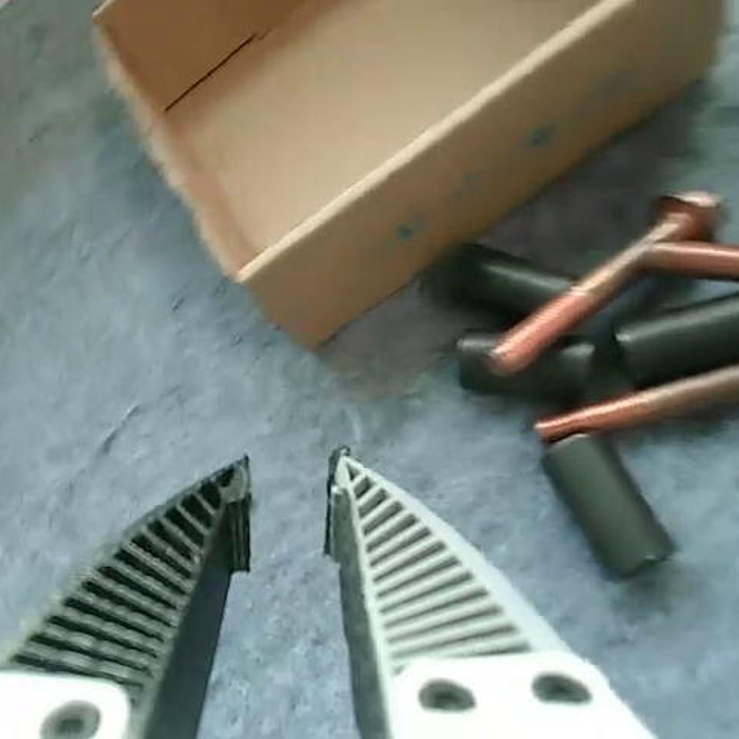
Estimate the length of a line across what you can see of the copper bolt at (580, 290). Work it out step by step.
Real size ≈ 7.2 cm
Opposite edges: (490, 354), (715, 197)
Size in pixels = √((715 − 490)² + (354 − 197)²) = 274 px
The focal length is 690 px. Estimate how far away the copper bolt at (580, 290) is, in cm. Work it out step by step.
Distance from the camera = focal length × real size ÷ size in pixels = 690 × 7.2 ÷ 274 = 18.1 cm
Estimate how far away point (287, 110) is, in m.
0.273
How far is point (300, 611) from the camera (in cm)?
20.5
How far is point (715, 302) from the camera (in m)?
0.175
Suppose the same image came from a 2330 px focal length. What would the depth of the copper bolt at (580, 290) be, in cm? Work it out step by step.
Distance from the camera = focal length × real size ÷ size in pixels = 2330 × 7.2 ÷ 274 = 61.2 cm
